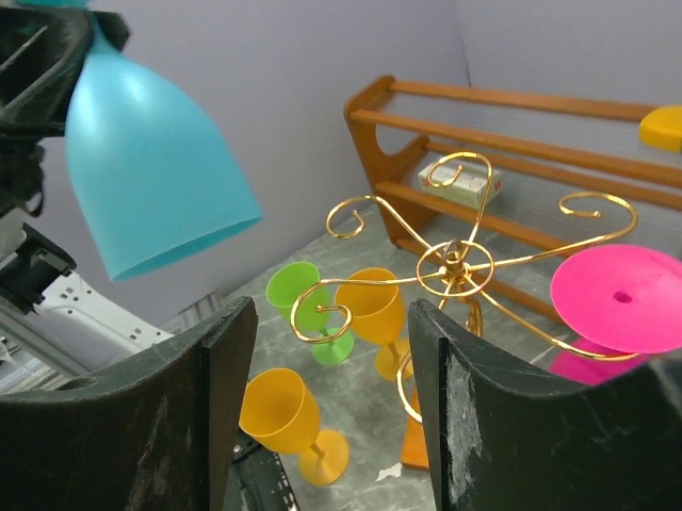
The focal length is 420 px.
How much distance separates the camera from the teal bowl at 149,170? (Unit: centimeters)
18.9 centimetres.

Give me the direct distance from point 287,396 to point 290,351. (Unit: centimeters)
21.7 centimetres.

Is point 178,100 at less than 10 centimetres from the camera?
No.

Please tell me the depth of point 611,219 as seen from the camera. (Unit: centimeters)
53.2 centimetres.

how far away is point 588,186 from the teal bowl at 149,170
(Unit: centimeters)
55.3 centimetres.

What depth does the camera see point 287,396 at? (Unit: centimeters)
51.2 centimetres.

does point 217,450 sit further than 7.2 centimetres away from the lens
Yes.

